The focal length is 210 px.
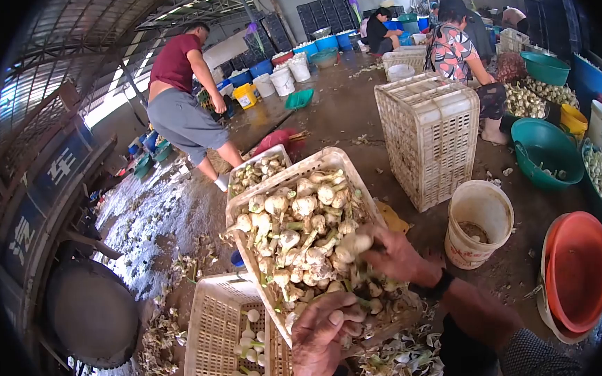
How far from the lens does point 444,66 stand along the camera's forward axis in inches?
32.20

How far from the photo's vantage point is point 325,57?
389.9 cm

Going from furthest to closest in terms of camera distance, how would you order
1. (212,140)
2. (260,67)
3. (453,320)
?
(260,67) → (212,140) → (453,320)

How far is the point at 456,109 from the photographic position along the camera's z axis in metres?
0.548

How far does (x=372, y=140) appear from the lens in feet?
4.818

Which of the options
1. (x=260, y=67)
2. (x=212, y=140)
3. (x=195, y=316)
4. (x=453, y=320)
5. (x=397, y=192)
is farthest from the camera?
(x=260, y=67)

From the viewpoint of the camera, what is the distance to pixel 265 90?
3.893 metres

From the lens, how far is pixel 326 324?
0.221 metres

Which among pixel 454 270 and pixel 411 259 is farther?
pixel 454 270

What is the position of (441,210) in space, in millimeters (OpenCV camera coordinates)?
(650, 102, 837)

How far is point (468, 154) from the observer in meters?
0.683

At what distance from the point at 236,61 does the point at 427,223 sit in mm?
8292

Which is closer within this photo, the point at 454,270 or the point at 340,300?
the point at 340,300

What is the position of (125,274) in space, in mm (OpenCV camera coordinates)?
(-1979, 942, 1621)

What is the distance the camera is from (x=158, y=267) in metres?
1.432

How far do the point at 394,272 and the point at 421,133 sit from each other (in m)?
0.486

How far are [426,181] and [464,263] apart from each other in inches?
14.38

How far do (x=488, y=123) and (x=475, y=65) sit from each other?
394mm

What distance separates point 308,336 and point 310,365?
0.134ft

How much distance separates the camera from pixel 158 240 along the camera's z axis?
1.733 metres

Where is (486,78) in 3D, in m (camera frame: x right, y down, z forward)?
(1.040, -0.639, 0.736)

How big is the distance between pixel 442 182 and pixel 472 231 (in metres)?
0.274
